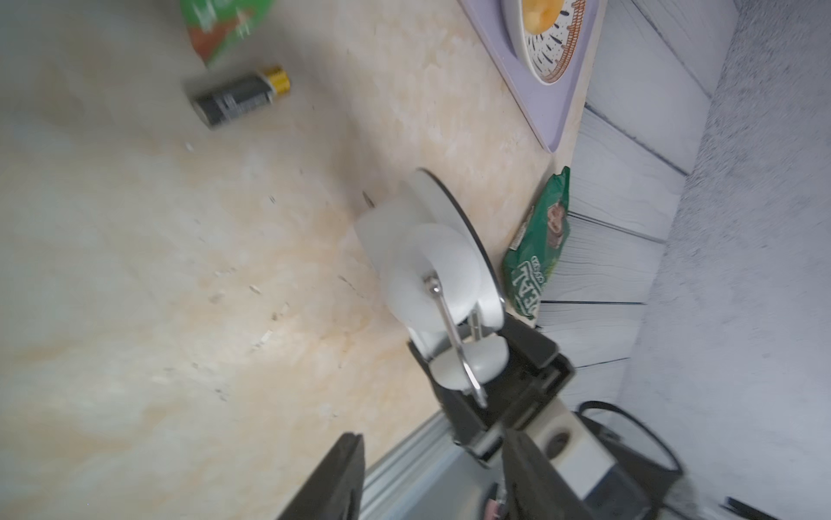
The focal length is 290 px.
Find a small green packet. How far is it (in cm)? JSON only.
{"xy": [220, 27], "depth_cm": 11.5}
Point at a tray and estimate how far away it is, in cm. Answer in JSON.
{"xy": [544, 112], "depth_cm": 44.0}
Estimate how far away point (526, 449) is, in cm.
8.2
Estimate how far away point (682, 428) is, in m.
0.636
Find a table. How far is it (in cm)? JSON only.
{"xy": [158, 292], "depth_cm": 15.1}
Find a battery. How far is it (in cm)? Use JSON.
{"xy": [239, 97], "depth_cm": 14.7}
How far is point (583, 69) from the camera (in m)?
0.536
